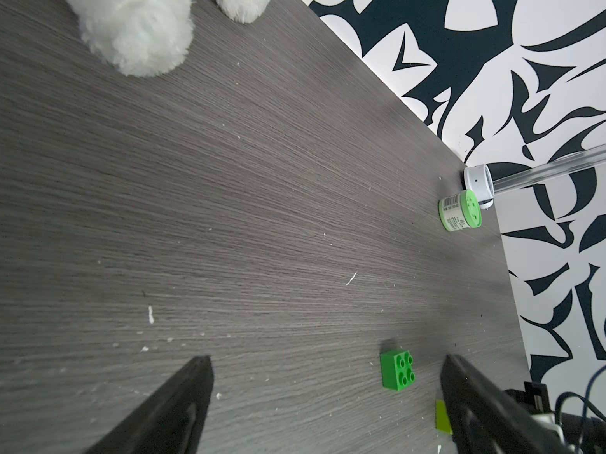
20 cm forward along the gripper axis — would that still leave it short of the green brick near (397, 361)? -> no
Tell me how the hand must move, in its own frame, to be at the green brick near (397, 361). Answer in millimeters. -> It's 80 mm to the right, 163 mm down and 125 mm forward in the gripper's frame.
